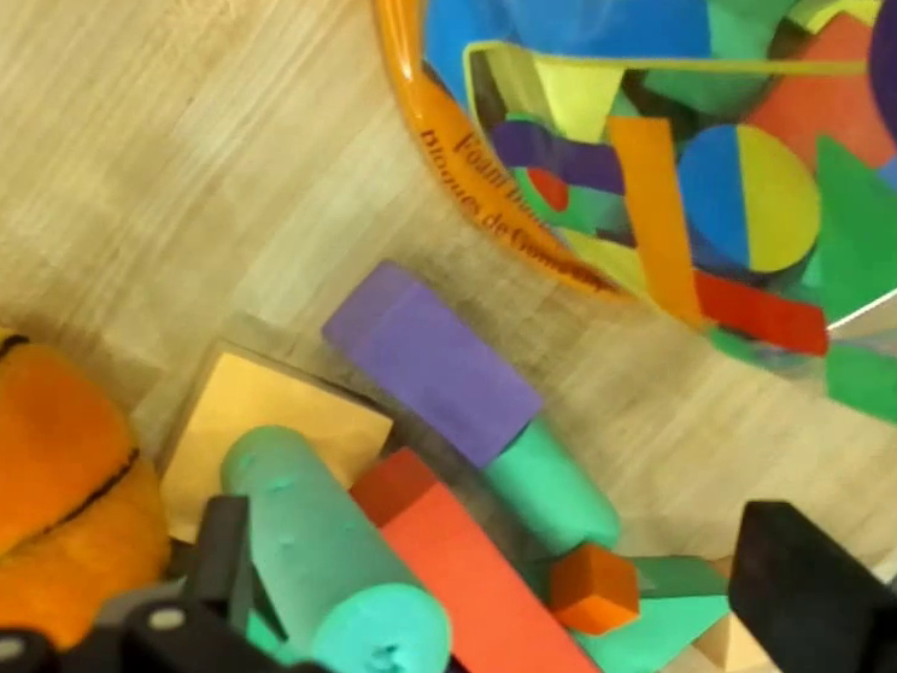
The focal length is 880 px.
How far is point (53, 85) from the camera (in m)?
0.297
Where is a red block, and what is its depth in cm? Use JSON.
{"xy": [496, 603], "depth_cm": 32.3}
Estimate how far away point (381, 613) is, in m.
0.220
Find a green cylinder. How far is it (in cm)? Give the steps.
Location: (333, 562)
Opposite edges: (276, 613), (378, 530)
Span in the image = √((378 - 276)² + (613 - 530)²) = 132 px
Actual span ≈ 3.6 cm
Depth = focal length × actual span / span in the image = 880 × 3.6 / 132 = 24.0 cm
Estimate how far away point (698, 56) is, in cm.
21.0
